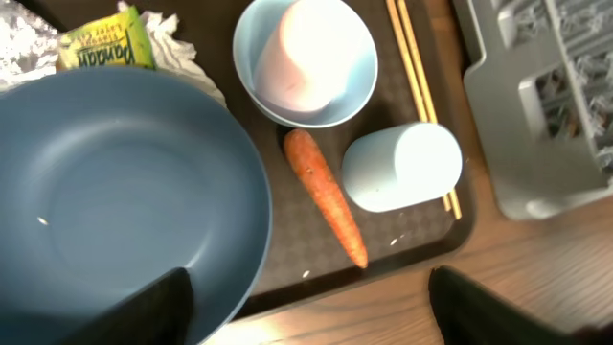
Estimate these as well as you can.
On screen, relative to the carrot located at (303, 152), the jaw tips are lower.
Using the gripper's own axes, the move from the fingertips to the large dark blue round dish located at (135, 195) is 5 in left, 2 in down and 6 in forward.
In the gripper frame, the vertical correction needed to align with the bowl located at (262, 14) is 3 in up.
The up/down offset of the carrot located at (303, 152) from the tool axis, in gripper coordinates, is 1 in down.
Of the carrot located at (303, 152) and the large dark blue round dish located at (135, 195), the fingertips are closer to the carrot.
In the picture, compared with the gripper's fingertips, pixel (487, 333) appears lower.
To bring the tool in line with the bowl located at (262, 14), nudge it left.
